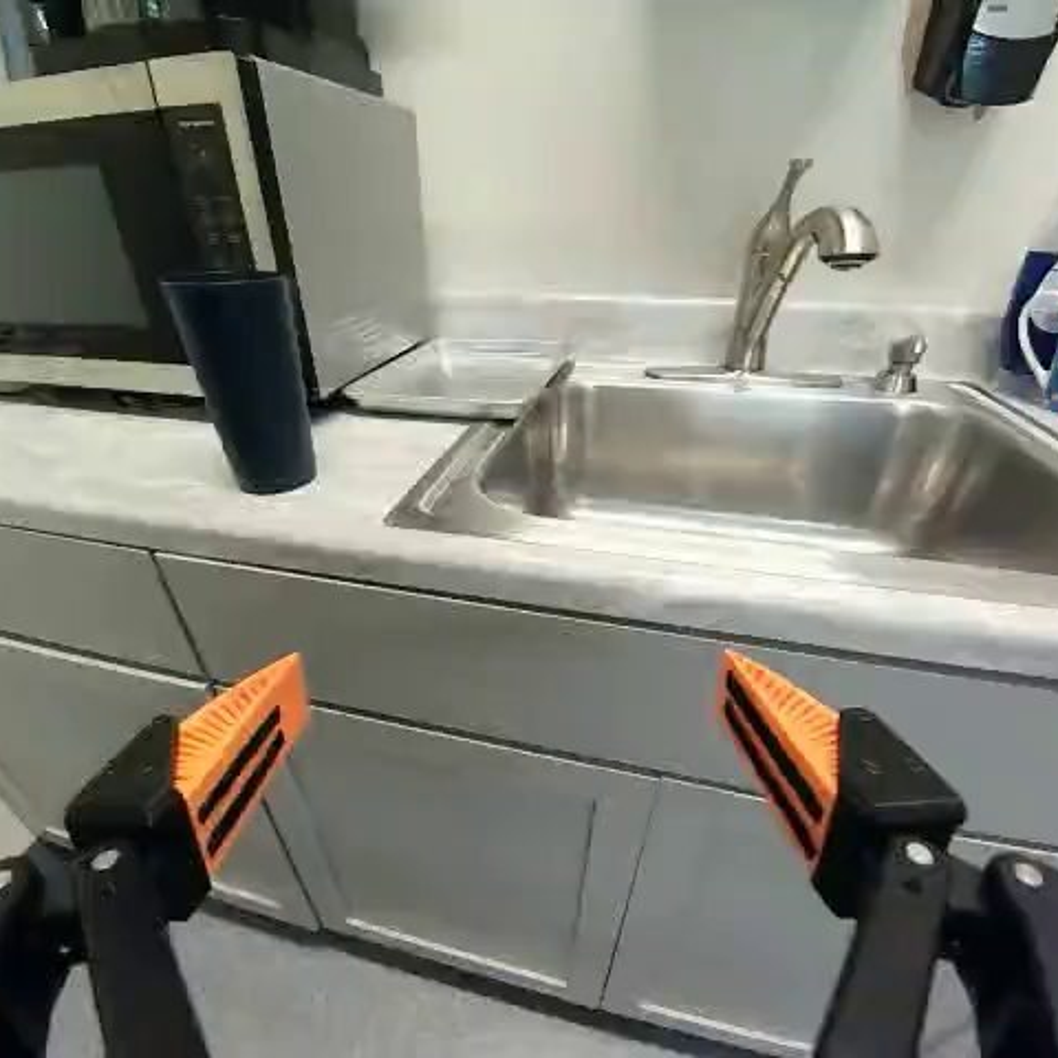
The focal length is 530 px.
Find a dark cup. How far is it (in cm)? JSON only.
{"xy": [234, 320], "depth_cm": 38.0}
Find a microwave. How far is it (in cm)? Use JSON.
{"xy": [49, 197], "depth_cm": 51.4}
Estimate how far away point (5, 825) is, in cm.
95.1
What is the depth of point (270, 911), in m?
0.838
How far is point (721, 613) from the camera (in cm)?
35.1
